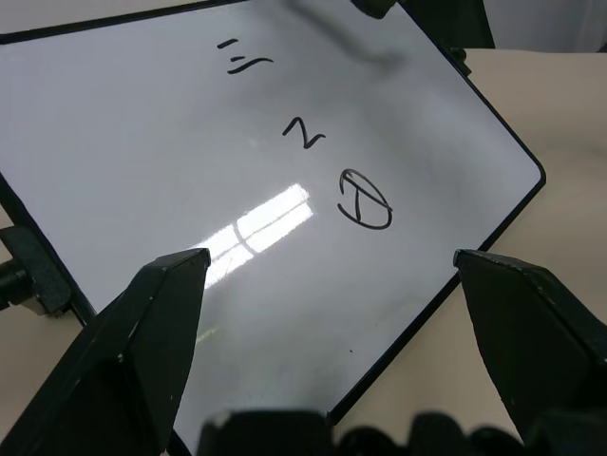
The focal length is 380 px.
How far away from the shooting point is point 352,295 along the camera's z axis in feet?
0.547

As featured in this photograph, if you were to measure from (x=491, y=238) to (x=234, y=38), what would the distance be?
0.598 ft

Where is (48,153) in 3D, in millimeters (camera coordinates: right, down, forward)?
(-96, -28, 140)

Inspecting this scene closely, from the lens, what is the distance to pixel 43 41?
15.7 centimetres

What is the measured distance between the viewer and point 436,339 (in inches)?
6.82

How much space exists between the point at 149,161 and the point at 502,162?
0.731ft

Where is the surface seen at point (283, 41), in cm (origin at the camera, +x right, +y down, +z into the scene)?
(-1.2, -10.8, 21.6)

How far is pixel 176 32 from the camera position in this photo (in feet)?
0.617

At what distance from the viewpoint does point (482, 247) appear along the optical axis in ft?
0.669

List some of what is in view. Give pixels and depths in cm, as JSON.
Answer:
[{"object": "black knob", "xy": [23, 281], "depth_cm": 11.8}]

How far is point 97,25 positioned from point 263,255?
5.13 inches

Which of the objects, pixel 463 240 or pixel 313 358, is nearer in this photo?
pixel 313 358

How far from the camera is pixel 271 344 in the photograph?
0.473ft

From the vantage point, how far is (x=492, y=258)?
0.090m

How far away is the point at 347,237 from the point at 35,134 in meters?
0.134

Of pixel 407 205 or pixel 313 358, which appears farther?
pixel 407 205

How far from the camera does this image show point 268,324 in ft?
0.482

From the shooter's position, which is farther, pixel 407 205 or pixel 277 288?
pixel 407 205
